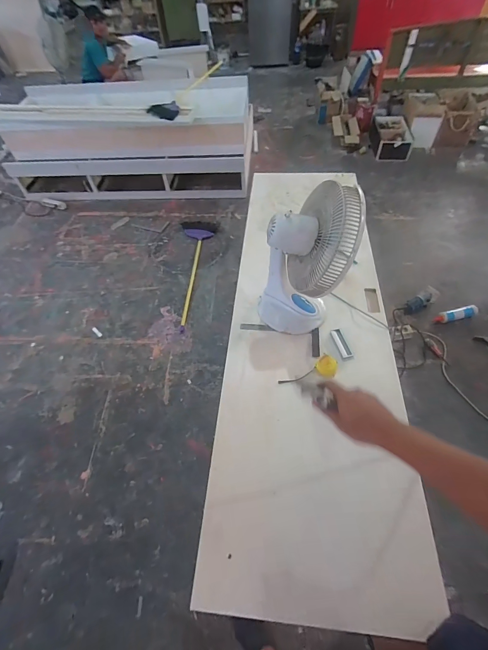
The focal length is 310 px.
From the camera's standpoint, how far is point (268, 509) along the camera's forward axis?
2.823ft

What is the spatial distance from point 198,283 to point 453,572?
6.780 feet

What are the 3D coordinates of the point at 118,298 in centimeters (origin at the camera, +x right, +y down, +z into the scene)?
(-90.9, -19.0, 224.5)

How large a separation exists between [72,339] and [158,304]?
1.943 ft

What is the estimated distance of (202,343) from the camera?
1.964 metres

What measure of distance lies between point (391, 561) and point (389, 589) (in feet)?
0.199

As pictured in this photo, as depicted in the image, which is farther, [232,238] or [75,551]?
[232,238]

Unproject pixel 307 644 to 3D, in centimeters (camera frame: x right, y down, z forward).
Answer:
(23.2, 115.9, 112.4)

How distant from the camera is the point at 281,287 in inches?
47.17

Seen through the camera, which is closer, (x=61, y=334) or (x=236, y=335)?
(x=236, y=335)

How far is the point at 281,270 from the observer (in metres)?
1.167

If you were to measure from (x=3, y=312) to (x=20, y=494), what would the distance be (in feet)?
4.534

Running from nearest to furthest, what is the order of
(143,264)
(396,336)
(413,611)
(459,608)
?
(413,611) < (459,608) < (396,336) < (143,264)

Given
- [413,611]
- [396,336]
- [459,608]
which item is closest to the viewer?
[413,611]

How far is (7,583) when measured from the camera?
1.310 metres

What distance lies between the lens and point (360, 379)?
111.3cm

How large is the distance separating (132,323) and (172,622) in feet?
5.066

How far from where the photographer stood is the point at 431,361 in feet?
5.954

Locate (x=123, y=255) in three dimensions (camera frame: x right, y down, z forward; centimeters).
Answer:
(-99.4, -57.3, 256.3)

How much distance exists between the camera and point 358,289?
1334 mm

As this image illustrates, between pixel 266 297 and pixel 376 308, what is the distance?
0.465 meters

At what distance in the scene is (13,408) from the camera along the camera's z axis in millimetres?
1748

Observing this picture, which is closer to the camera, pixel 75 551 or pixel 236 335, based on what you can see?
pixel 236 335
